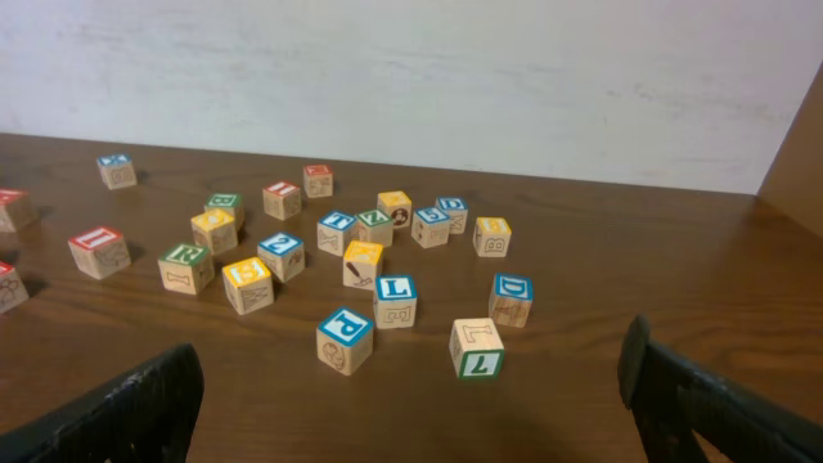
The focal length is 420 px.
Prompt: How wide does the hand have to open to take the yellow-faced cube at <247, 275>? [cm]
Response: Approximately 3.7 cm.

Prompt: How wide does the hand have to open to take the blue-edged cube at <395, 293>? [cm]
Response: Approximately 3.3 cm.

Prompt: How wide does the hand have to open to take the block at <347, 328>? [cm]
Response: Approximately 4.4 cm.

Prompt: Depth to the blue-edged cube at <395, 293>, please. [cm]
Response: Maybe 32.3 cm.

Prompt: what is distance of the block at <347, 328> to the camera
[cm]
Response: Somewhere near 28.6 cm.

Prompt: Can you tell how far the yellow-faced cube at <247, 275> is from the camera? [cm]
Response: It's roughly 33.0 cm from the lens.

